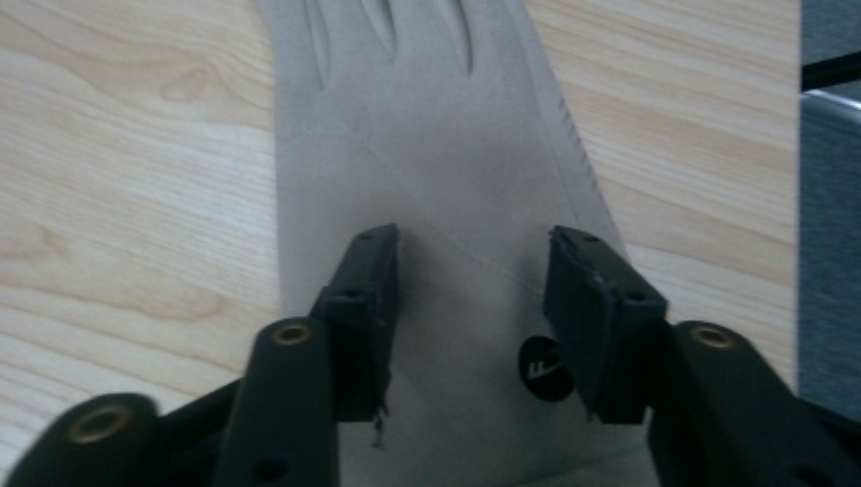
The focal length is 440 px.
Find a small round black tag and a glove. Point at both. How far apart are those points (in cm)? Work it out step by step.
Small round black tag: pixel (545, 376), depth ≈ 9.3 cm
Glove: pixel (429, 143), depth ≈ 11.3 cm
Gap in the image plane ≈ 5.9 cm
Depth gap = 11.3 − 9.3 = 2.0 cm
Straight-line distance = √(gap in the image plane² + depth gap²) = √(5.9² + 2.0²) = 6.2 cm
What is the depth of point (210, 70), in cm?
14.0
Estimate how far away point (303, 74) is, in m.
0.135
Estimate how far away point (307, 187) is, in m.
0.115
